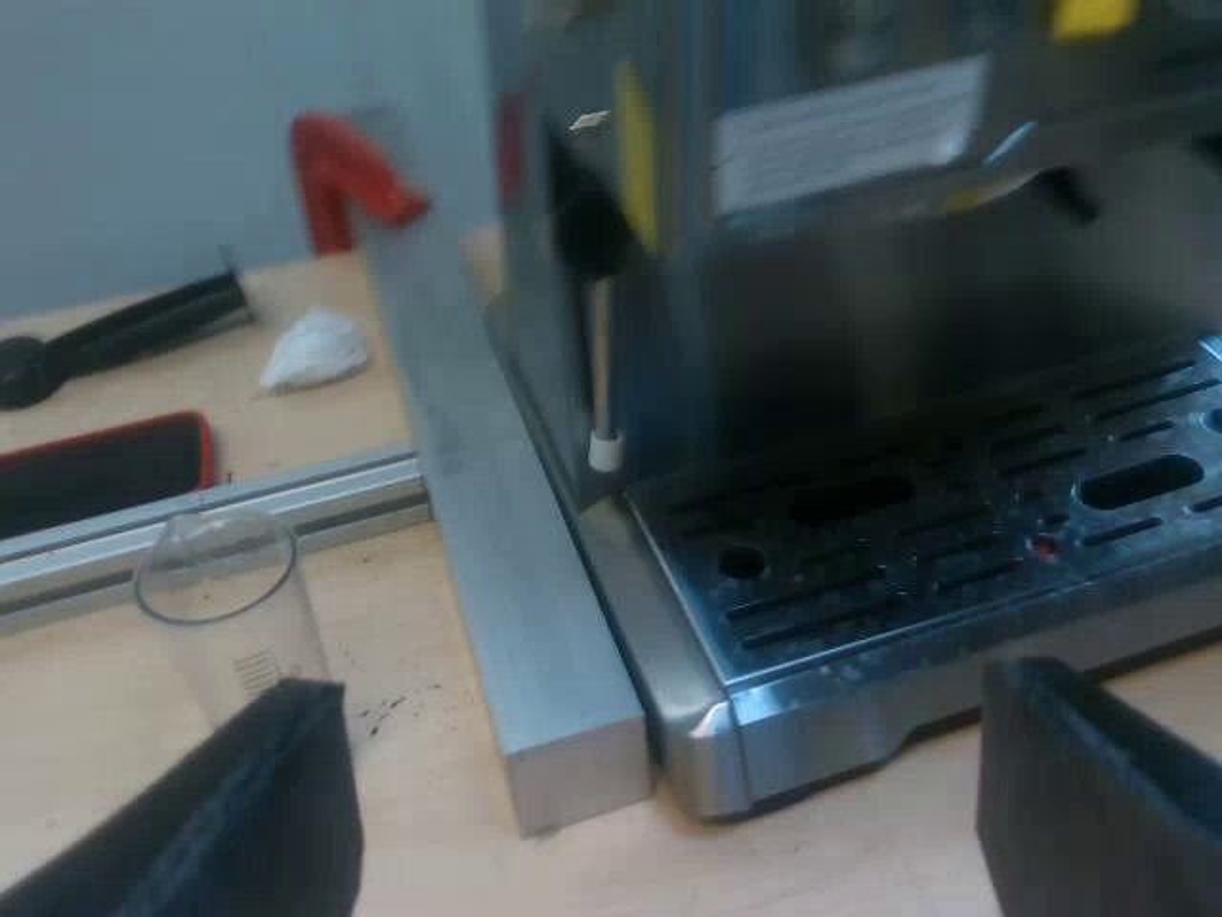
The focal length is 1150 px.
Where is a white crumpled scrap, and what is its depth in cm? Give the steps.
Location: (316, 350)
Edge pixels: (266, 361), (364, 333)
Size in pixels = sqrt((364 - 266)^2 + (361 - 333)^2) = 102 px
Real size: about 5.6 cm
Depth = focal length * real size / size in pixels = 1150 * 5.6 / 102 = 63.1 cm
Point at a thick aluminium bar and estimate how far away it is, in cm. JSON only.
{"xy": [516, 633], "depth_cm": 43.6}
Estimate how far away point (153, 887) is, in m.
0.079
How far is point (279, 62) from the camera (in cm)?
80.9
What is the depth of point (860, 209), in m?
0.300
